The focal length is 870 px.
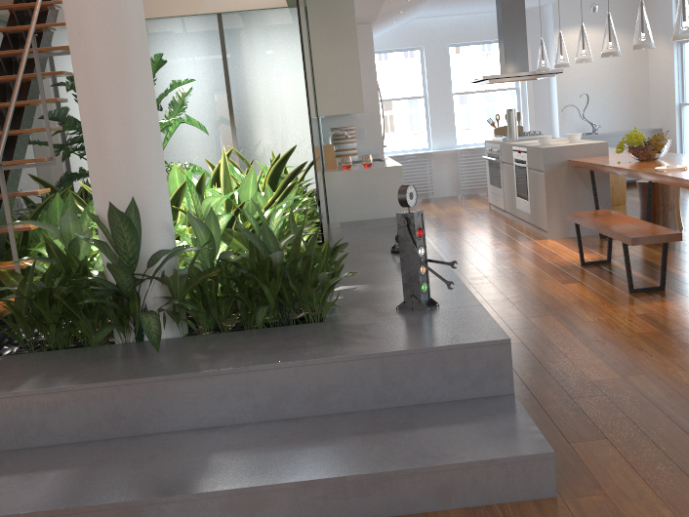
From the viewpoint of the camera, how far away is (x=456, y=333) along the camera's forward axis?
3.41 metres

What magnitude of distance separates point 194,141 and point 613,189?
4.70 m

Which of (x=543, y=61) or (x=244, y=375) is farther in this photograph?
(x=543, y=61)

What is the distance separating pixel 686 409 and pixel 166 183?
240 cm

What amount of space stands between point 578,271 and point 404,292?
2721 millimetres

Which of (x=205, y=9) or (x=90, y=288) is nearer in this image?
(x=90, y=288)

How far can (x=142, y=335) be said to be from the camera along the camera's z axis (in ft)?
12.6

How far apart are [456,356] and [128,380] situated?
1223 mm

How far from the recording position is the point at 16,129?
5.22 m

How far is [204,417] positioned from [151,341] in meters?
0.46

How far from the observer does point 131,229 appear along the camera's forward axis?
12.0 feet

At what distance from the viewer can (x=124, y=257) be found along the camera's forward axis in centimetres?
372

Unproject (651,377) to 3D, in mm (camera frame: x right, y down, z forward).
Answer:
(1353, 527, 3740)

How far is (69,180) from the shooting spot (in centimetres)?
662

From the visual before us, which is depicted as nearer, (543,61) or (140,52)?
(140,52)

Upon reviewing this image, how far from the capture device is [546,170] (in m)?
7.70

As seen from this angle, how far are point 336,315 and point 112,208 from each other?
108 centimetres

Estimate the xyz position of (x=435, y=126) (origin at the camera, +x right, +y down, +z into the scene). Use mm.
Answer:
(1316, -1903, 12451)

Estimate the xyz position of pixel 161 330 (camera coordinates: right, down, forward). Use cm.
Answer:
(-74, 29, 357)

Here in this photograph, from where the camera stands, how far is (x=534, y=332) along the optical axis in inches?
185

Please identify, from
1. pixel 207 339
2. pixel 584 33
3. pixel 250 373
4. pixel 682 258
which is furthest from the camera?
pixel 584 33

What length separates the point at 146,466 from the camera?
2950 millimetres

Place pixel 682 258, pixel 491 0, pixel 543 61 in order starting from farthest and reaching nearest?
pixel 491 0
pixel 543 61
pixel 682 258
